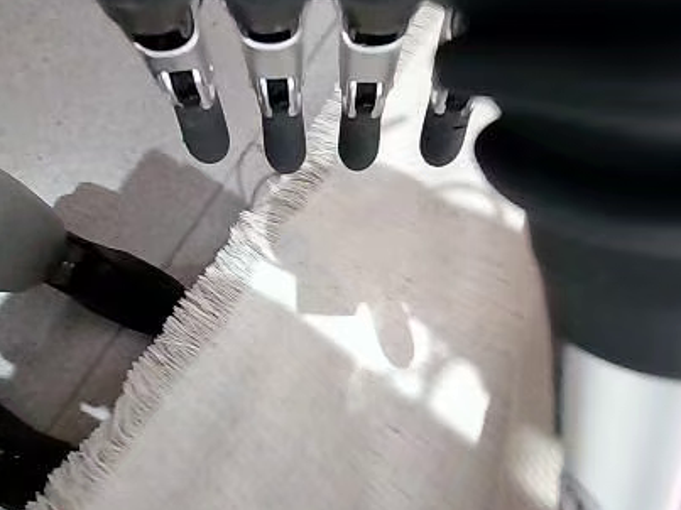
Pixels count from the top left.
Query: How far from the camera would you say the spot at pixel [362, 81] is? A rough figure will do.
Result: The depth is 16 cm.
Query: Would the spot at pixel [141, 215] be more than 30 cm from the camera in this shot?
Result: yes
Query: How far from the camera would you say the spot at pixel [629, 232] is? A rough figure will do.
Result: Depth: 6 cm.
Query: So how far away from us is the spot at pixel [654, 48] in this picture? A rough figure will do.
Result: Depth: 5 cm.
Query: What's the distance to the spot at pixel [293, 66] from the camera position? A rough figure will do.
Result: It's roughly 15 cm from the lens.
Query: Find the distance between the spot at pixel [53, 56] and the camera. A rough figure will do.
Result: 64 cm.
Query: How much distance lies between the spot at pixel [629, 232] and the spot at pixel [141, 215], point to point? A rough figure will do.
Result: Straight line: 61 cm.
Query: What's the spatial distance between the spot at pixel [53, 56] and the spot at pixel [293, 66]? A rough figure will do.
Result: That's roughly 62 cm.
